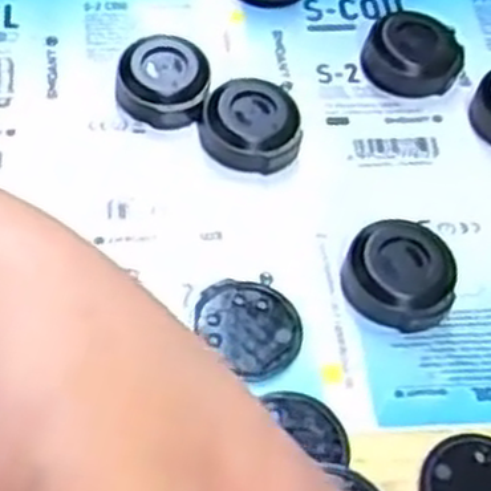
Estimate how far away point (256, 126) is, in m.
0.298
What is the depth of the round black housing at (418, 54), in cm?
32.6
